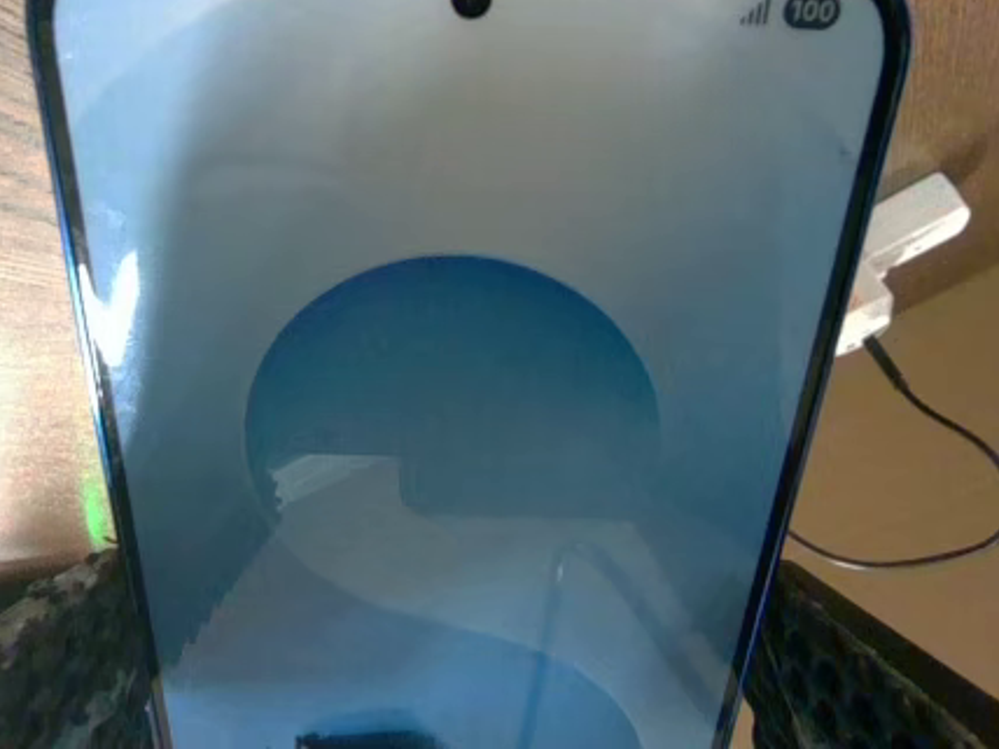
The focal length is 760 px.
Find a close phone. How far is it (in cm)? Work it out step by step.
Location: (470, 157)
Edge pixels: (80, 327), (831, 354)
Size in pixels = sqrt((831 - 80)^2 + (354 - 327)^2) = 751 px
Actual size: about 7.6 cm
Distance from the camera = focal length * actual size / size in pixels = 760 * 7.6 / 751 = 7.7 cm
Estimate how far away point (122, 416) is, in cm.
8.0
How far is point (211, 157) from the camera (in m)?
0.070
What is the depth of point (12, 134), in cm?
15.8
